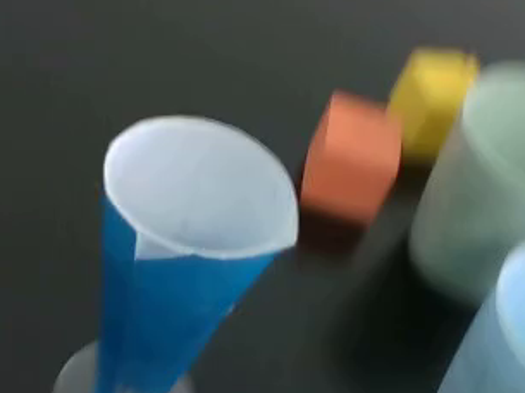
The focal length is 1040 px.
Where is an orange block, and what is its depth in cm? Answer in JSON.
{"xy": [353, 157], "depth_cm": 46.2}
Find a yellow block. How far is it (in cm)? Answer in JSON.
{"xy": [429, 88], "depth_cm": 50.8}
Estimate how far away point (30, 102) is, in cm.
46.9
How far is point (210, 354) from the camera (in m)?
0.408
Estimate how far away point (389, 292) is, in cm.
45.7
